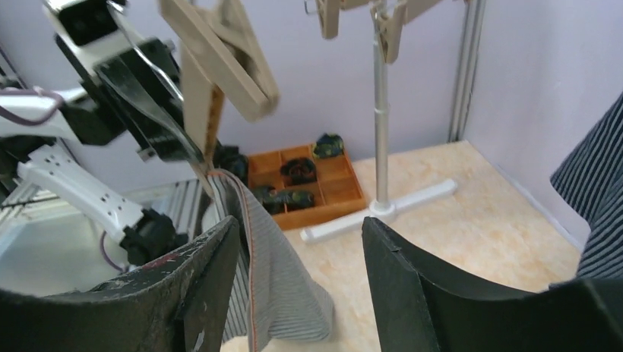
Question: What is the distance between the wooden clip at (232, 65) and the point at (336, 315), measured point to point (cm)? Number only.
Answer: 51.8

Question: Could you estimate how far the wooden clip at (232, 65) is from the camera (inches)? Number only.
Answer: 5.4

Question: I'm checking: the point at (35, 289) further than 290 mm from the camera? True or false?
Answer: True

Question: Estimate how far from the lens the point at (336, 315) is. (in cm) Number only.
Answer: 56.1

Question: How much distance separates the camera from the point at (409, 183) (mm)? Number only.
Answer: 805

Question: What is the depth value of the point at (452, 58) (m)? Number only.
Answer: 0.821

